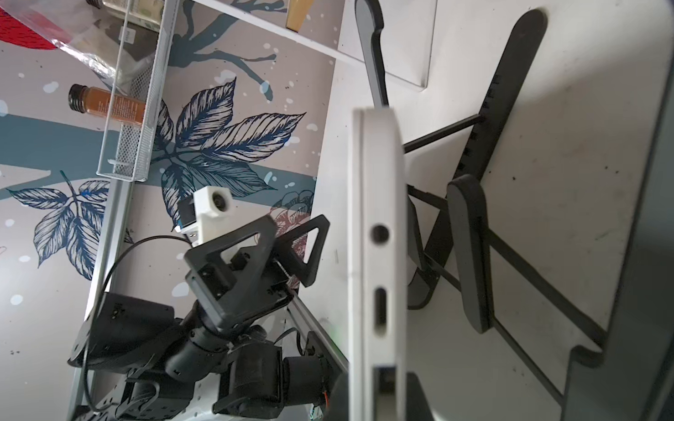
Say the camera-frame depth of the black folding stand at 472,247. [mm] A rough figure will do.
Approximately 160 millimetres.
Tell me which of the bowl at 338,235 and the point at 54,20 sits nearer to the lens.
No bowl in this image.
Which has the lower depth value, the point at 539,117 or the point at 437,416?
The point at 539,117.
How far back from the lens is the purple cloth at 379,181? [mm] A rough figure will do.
Can't see any purple cloth.
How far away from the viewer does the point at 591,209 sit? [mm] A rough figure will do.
Approximately 165 millimetres.
